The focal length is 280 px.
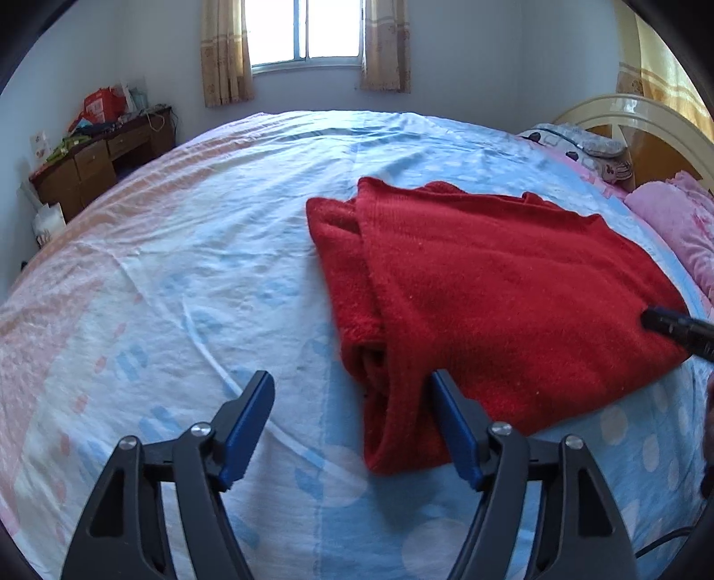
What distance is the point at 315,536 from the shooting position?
3.18 inches

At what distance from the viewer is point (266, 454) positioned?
0.346ft

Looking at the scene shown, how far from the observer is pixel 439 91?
146.4 centimetres

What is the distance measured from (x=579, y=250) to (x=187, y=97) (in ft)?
8.227

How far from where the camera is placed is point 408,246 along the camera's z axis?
166mm

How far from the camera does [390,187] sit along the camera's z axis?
0.247m

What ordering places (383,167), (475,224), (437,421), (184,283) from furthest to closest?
(383,167) → (475,224) → (184,283) → (437,421)

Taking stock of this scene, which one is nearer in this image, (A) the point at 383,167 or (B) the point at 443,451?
(B) the point at 443,451

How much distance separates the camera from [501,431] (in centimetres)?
6.7

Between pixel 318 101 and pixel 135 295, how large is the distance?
6.764ft

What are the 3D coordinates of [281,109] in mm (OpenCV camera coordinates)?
(-496, -1472, 1625)

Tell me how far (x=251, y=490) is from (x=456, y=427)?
8.8 centimetres

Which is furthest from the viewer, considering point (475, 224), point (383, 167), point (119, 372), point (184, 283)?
point (383, 167)

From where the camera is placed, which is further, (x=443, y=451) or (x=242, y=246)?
(x=242, y=246)

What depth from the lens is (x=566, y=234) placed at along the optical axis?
0.225 meters

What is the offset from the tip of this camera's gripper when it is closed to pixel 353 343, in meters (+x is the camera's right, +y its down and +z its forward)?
(0.002, -0.019, -0.016)

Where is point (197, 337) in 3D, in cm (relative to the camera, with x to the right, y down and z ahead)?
(-9.2, 2.0, 14.9)

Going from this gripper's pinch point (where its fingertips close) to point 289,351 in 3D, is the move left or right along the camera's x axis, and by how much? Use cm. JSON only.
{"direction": "left", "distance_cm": 3.1}

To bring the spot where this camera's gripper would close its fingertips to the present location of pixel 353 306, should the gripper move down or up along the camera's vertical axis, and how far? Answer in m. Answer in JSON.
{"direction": "up", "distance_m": 0.034}

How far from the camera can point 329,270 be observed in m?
0.163

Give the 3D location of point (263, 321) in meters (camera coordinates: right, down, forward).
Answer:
(-0.051, 0.010, 0.160)

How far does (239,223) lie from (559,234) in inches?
13.14

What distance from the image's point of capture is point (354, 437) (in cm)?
11.2

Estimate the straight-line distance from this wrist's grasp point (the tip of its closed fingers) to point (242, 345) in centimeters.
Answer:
6.3

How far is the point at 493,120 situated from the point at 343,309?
232.7cm

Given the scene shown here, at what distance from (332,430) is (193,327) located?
0.108m

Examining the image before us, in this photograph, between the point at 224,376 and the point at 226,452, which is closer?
the point at 226,452
